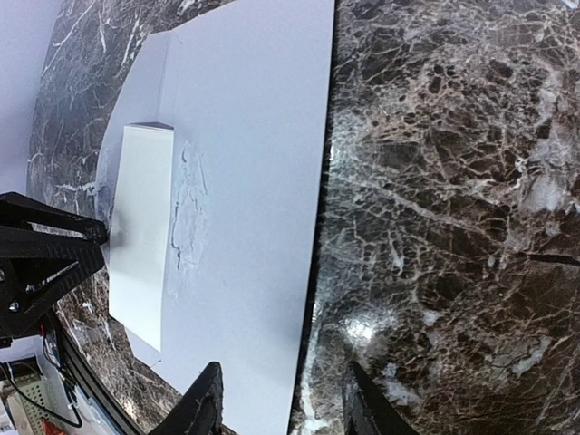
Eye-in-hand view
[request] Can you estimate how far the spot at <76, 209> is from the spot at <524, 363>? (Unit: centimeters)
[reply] Just about 33.2 cm.
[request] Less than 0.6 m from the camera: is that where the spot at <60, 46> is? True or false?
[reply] True
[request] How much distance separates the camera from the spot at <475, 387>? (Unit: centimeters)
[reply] Maybe 7.7 cm.
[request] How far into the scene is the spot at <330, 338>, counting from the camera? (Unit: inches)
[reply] The depth is 4.2 in.
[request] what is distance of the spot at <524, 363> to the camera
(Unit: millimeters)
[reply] Estimated at 69 mm.
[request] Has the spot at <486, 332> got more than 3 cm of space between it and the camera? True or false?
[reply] True
